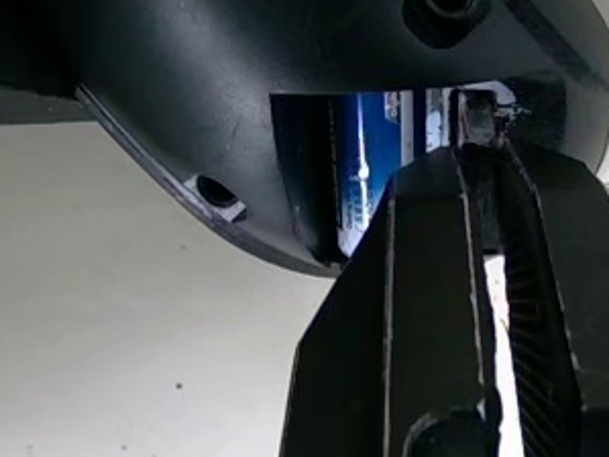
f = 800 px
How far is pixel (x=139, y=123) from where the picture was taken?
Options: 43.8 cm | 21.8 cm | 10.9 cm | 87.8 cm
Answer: 10.9 cm
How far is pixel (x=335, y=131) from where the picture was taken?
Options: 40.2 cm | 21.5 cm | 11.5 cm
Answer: 11.5 cm
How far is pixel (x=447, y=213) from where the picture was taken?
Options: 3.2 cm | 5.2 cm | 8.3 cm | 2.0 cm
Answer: 8.3 cm
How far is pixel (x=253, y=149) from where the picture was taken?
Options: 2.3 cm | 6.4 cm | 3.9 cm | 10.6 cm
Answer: 10.6 cm
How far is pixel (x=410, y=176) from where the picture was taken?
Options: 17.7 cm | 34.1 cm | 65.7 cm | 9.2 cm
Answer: 9.2 cm
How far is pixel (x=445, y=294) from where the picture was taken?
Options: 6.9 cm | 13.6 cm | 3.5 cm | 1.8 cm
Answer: 6.9 cm
